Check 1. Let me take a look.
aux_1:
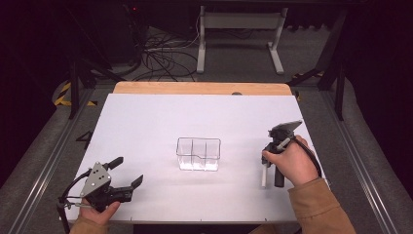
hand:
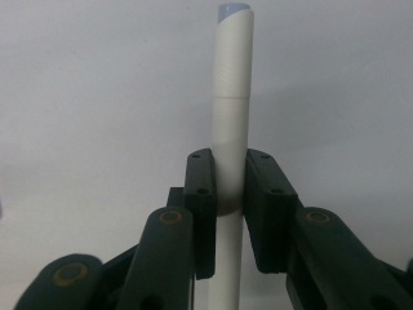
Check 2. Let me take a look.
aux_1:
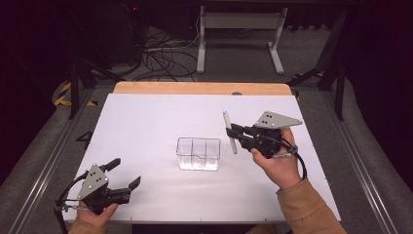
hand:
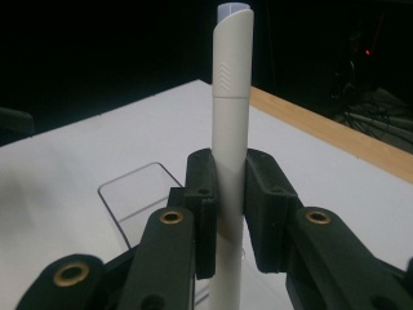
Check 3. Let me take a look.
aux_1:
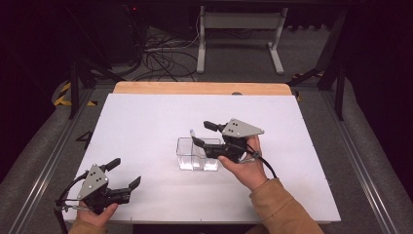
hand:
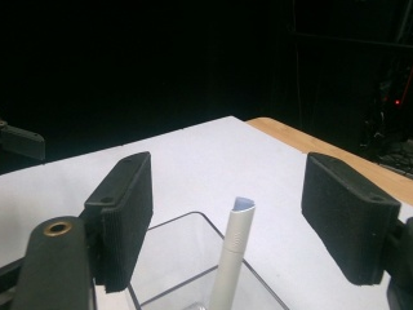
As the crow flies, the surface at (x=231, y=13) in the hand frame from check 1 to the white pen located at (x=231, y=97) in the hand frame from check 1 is 22 mm.
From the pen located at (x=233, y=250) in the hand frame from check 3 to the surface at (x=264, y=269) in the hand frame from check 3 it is 139 mm.
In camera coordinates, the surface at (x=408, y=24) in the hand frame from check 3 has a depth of 1675 mm.
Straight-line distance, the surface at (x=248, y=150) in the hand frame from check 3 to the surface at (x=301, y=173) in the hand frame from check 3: 102 mm.
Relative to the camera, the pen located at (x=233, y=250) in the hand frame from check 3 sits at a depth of 154 mm.
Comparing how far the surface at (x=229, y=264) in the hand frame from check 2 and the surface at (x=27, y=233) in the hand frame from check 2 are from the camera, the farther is the surface at (x=27, y=233) in the hand frame from check 2.
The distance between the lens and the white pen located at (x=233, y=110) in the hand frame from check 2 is 77 mm.
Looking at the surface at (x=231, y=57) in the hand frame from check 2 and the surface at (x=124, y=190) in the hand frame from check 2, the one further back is the surface at (x=124, y=190) in the hand frame from check 2.
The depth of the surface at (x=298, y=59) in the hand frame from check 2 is 1564 mm.
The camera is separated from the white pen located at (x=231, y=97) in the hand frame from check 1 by 76 mm.
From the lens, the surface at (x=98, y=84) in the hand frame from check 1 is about 154 mm away.
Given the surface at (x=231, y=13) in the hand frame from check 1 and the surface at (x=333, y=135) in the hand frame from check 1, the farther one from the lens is the surface at (x=333, y=135) in the hand frame from check 1.
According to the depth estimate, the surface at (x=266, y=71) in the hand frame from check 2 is 1568 mm from the camera.
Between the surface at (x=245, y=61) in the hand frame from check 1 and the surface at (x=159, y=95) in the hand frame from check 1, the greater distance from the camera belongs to the surface at (x=159, y=95) in the hand frame from check 1.
